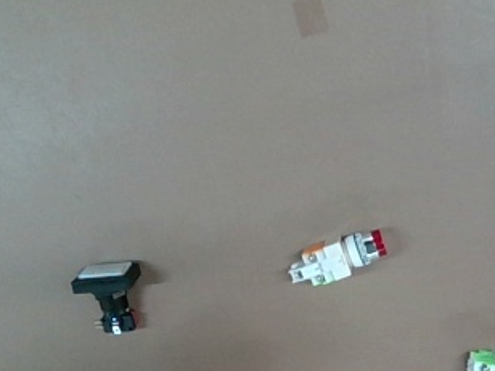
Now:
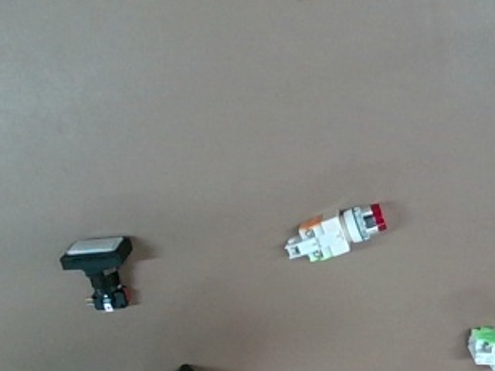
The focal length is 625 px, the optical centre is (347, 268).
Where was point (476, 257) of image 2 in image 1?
[474, 281]
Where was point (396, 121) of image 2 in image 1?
[395, 150]
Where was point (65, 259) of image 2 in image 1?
[75, 283]
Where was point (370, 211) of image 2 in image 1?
[371, 236]
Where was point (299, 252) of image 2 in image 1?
[302, 277]
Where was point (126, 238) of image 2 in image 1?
[135, 263]
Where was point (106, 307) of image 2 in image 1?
[115, 330]
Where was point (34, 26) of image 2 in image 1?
[51, 61]
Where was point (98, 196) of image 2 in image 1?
[109, 223]
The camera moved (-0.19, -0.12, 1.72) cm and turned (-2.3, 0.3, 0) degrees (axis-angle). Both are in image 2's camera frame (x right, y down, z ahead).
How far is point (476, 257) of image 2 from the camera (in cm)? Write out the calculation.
Same point in image 1: (474, 281)
Lens distortion: small
Corrected for the turn = (474, 281) rotated by (2.3, -0.3, 0) degrees = (471, 256)
Shift in x = 471 - 476 = -5 px, too small to triangulate
Depth by eye: about 53.9 cm
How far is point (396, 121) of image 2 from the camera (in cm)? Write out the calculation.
Same point in image 1: (395, 150)
Lens distortion: small
Corrected for the turn = (395, 150) rotated by (2.3, -0.3, 0) degrees = (392, 124)
Shift in x = 392 - 396 = -4 px, too small to triangulate
Depth by eye: about 50.6 cm
